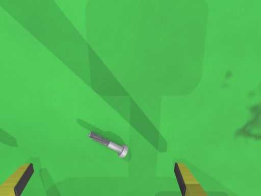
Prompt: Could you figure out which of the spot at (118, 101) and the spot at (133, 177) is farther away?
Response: spot at (133, 177)

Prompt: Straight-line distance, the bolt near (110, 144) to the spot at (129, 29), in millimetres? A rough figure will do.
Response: 65

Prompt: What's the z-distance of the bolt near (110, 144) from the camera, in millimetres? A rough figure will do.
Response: 113

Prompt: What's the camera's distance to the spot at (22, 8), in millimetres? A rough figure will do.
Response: 90

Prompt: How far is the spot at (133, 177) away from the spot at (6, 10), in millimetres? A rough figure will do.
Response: 120

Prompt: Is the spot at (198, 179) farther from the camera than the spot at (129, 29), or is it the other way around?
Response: spot at (198, 179)

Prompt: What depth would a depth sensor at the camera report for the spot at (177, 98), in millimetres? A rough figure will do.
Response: 108

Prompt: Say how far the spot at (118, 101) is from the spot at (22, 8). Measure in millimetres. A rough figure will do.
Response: 65

